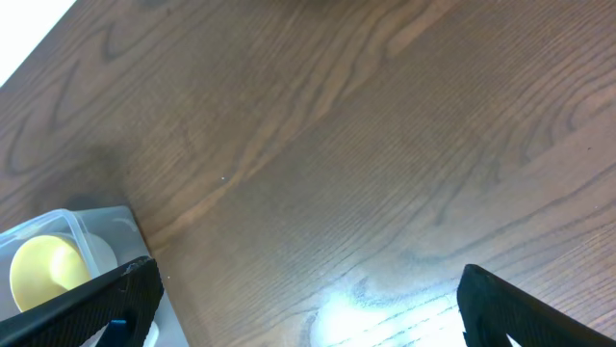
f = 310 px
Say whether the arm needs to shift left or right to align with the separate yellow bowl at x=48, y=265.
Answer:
Left
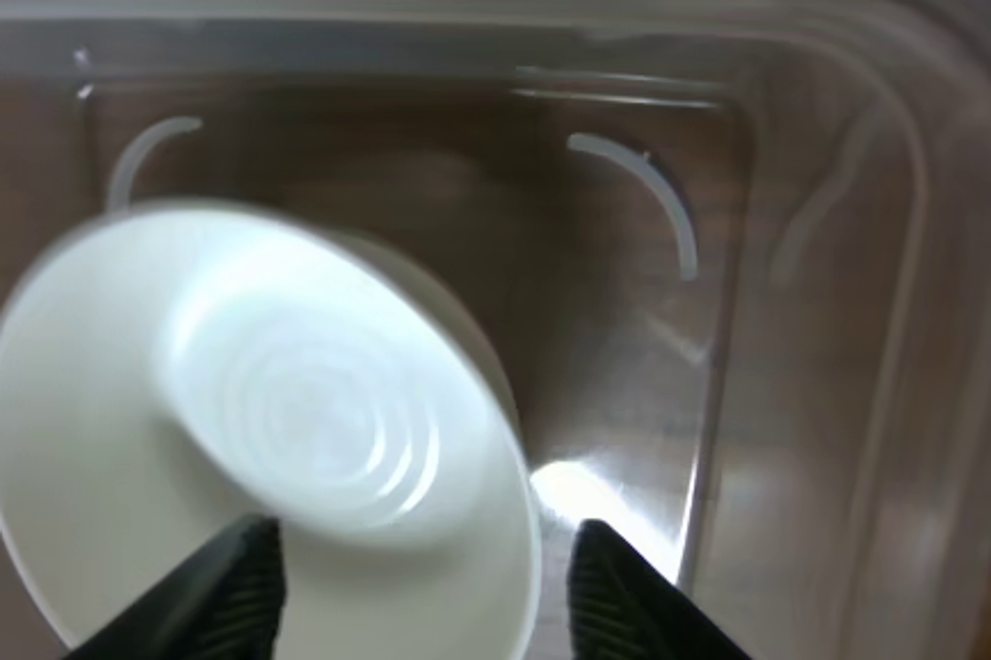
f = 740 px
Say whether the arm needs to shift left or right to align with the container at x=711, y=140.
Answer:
Right
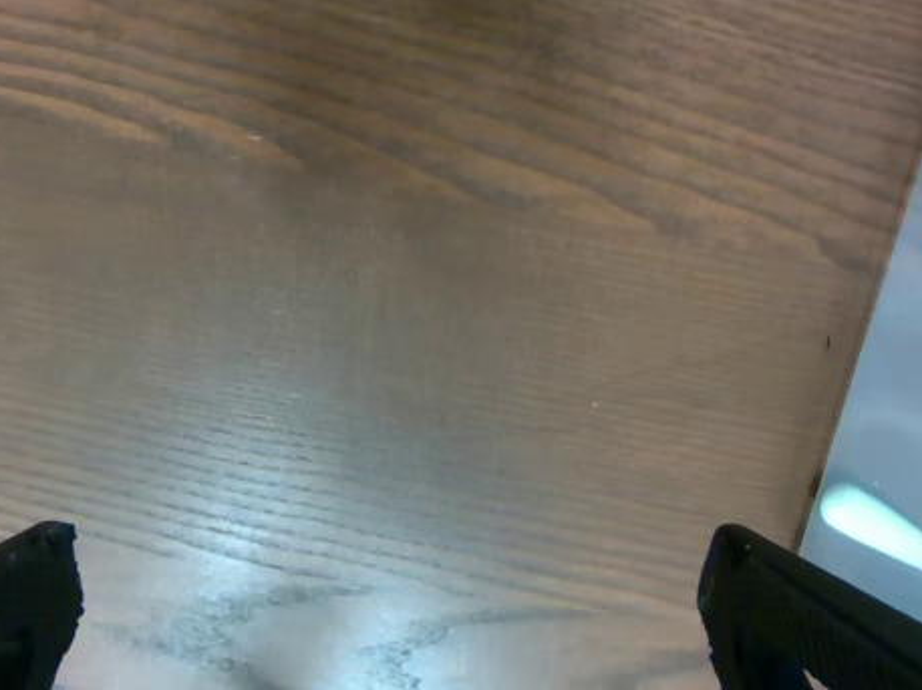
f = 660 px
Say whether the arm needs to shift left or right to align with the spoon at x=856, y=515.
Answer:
Right
